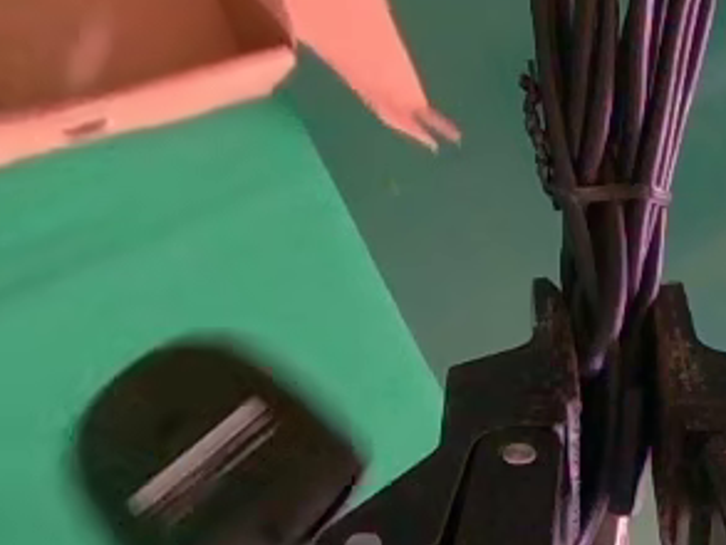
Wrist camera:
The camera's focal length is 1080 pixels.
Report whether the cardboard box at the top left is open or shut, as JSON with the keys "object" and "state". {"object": "cardboard box", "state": "open"}
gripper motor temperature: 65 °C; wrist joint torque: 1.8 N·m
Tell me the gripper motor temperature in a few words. 65 °C
Distance of the point at [122, 511] from the lens? Reply in plain English. That's 17.7 in.
What's the distance to the point at [348, 427] from the camera position? Reply in plain English. Close to 19.4 in.
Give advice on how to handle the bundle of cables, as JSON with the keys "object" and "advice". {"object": "bundle of cables", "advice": "Grip it firmly but gently around the bundle, and avoid pinching, sharply bending or yanking the wires."}
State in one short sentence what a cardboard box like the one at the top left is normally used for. It is normally used for storing or shipping things.
